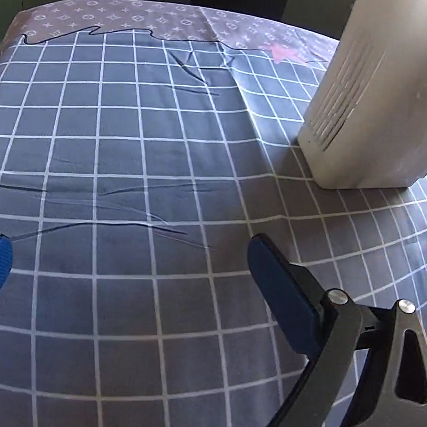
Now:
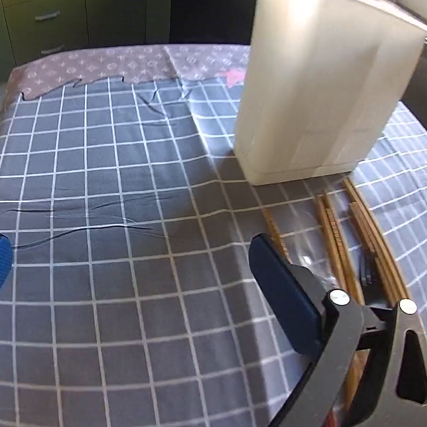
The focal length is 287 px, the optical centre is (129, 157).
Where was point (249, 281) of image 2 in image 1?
hidden
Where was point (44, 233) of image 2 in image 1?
[29, 223]
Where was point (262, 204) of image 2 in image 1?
[321, 212]
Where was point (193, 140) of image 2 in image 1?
[240, 117]
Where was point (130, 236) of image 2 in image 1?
[155, 241]
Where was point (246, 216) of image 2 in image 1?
[305, 226]
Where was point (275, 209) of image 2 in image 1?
[334, 221]
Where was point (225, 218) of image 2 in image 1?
[282, 228]
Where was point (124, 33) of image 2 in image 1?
hidden
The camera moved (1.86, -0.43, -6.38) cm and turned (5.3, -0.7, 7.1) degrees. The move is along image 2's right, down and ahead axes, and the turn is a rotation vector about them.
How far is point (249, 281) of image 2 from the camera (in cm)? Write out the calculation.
Match in image 1: hidden, so can't triangulate
Depth ≈ 16.0 cm
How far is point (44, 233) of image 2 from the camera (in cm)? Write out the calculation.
Match in image 1: (29, 223)
Lens distortion: too large to triangulate
Depth ≈ 19.1 cm
